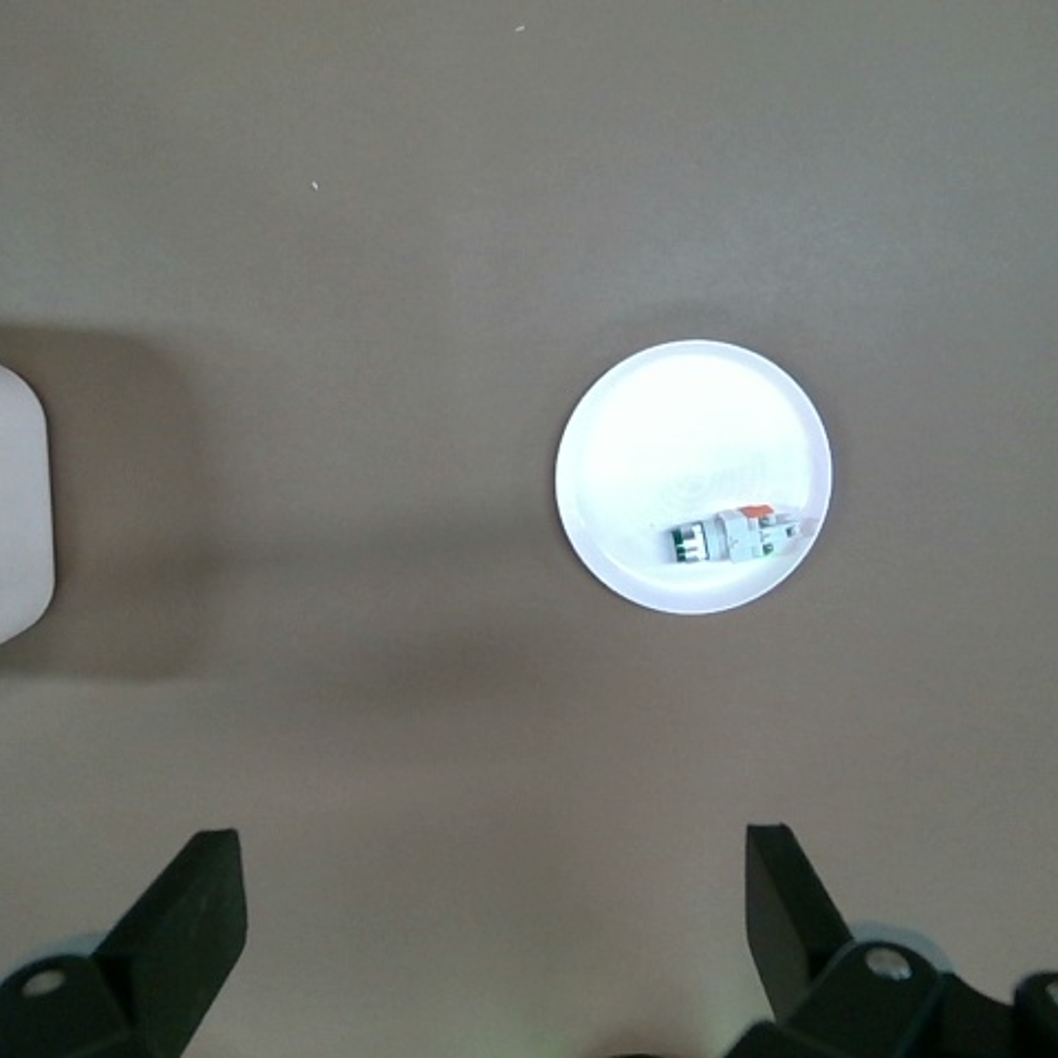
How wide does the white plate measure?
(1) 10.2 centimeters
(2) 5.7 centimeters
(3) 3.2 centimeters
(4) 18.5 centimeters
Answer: 4
